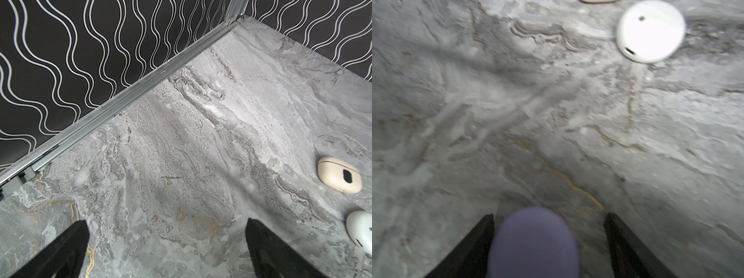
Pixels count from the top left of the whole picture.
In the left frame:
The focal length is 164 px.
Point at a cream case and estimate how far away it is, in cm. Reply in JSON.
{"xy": [339, 174], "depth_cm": 23.6}
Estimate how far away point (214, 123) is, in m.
0.286
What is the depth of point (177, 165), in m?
0.243
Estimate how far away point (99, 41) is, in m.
0.245
